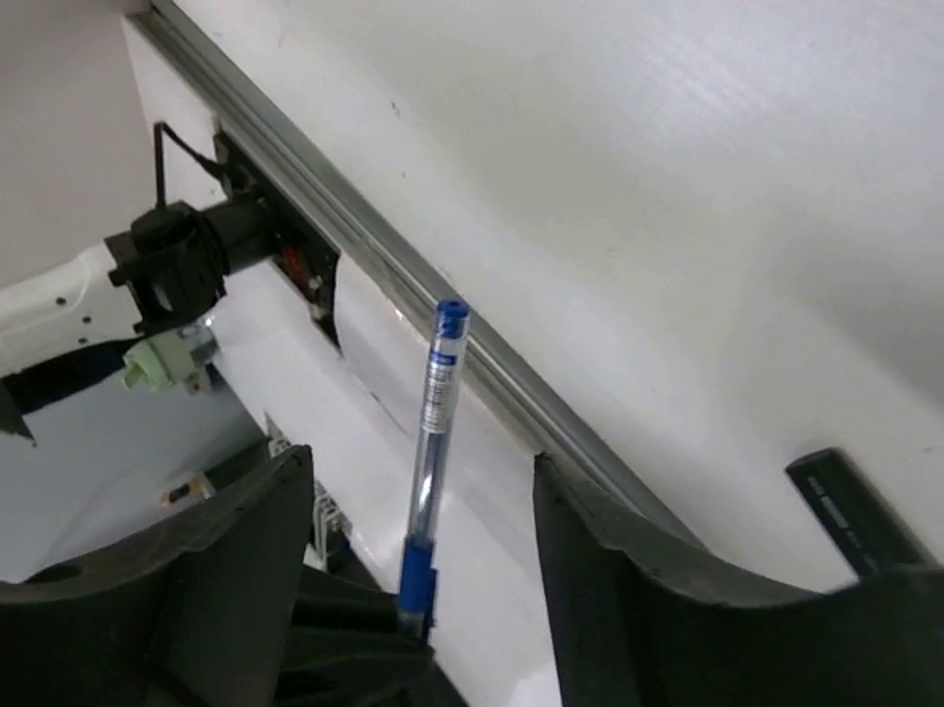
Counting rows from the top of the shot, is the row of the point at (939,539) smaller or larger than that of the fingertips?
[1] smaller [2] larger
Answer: [2] larger
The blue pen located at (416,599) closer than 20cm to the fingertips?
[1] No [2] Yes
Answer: [2] Yes
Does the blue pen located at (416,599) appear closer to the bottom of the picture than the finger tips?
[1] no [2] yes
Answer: [2] yes
